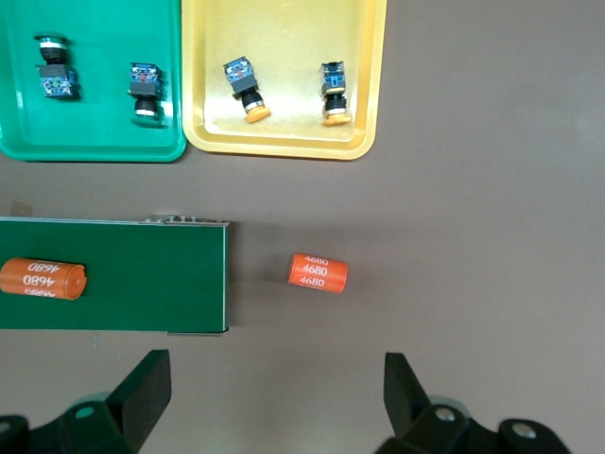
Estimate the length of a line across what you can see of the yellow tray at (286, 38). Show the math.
Physical span ≈ 26.4 cm
Opposite edges: (183, 79), (379, 79)
Span in the image = 379 - 183 = 196 px
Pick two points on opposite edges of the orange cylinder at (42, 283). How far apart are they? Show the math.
Physical span ≈ 4.5 cm
Opposite edges: (41, 296), (45, 260)
Span in the image = sqrt((45 - 41)^2 + (296 - 260)^2) = 36 px
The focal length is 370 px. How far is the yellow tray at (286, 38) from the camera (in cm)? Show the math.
Depth = focal length * physical span / span in the image = 370 * 26.4 / 196 = 49.8 cm
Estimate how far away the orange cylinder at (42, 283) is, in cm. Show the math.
Depth = focal length * physical span / span in the image = 370 * 4.5 / 36 = 46.2 cm
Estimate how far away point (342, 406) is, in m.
0.618
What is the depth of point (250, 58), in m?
0.508
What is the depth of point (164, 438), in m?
0.611
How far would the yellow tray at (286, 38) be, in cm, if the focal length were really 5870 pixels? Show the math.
Depth = focal length * physical span / span in the image = 5870 * 26.4 / 196 = 790.7 cm
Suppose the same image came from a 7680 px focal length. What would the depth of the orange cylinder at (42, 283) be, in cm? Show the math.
Depth = focal length * physical span / span in the image = 7680 * 4.5 / 36 = 960.0 cm
